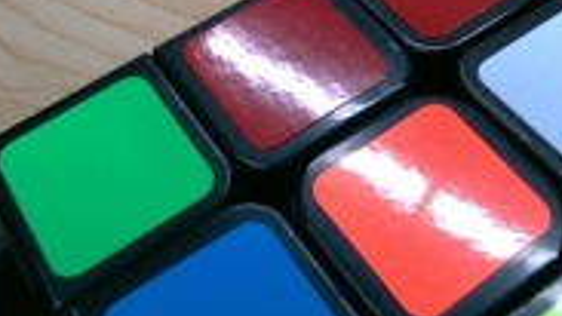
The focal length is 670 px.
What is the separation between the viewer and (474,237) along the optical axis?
66 millimetres

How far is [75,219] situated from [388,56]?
0.039m

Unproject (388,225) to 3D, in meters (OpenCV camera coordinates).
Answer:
(0.011, 0.007, 0.067)

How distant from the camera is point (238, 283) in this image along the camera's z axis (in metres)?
0.066

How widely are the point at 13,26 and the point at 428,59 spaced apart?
0.127 meters

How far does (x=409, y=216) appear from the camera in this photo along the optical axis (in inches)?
2.67

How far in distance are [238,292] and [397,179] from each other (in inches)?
0.80

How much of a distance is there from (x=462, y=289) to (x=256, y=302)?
20 millimetres

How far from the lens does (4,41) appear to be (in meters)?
0.168

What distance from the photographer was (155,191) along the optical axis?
0.236 ft

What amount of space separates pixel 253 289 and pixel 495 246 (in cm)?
2.4

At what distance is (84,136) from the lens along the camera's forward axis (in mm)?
76

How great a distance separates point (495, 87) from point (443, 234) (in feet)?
0.063

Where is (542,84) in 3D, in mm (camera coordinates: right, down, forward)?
(30, -8, 74)

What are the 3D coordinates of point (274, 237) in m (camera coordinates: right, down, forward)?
(0.000, 0.008, 0.068)

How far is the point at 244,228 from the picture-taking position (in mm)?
69

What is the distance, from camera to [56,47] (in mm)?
167

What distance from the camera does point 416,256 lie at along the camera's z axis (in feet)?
0.215
